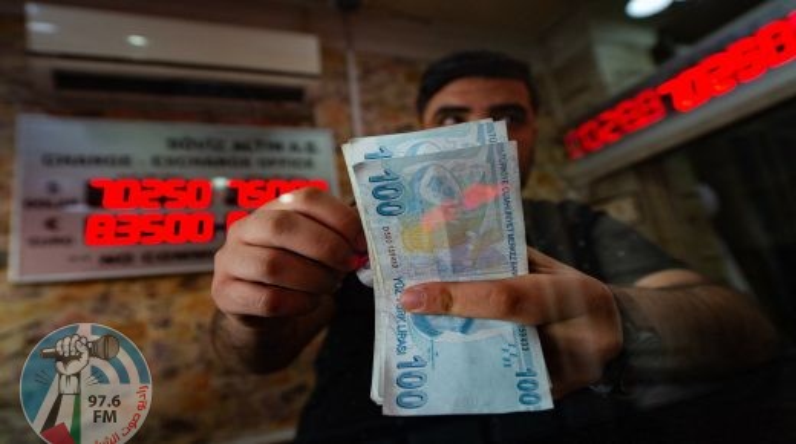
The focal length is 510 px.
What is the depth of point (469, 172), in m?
0.243
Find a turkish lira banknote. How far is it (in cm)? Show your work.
Position in the image: (446, 241)
Edge pixels: (427, 130), (464, 412)
Size in the image = sqrt((464 - 427)**2 + (412 - 130)**2) = 284 px
Physical size ~ 13.8 cm
Distance = focal length * physical size / size in the image = 510 * 13.8 / 284 = 24.8 cm
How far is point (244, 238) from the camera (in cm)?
27.7
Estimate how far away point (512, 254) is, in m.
0.248
